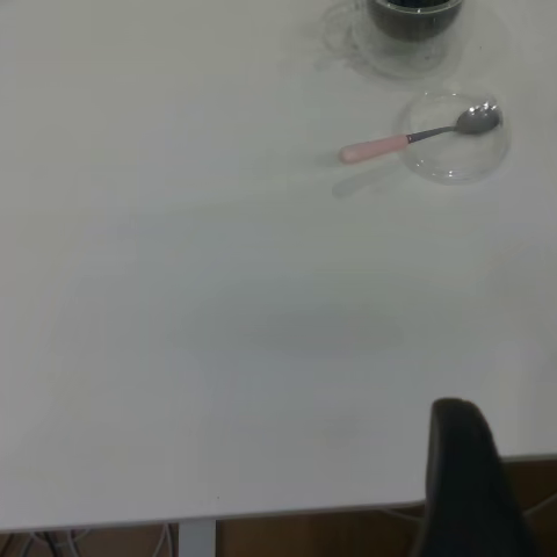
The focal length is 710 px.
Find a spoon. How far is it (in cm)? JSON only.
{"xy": [479, 118], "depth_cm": 56.6}
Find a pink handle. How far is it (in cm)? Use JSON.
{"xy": [361, 151], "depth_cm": 55.2}
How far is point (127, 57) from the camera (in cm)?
60.9
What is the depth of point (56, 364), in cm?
49.4
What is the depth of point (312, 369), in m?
0.488
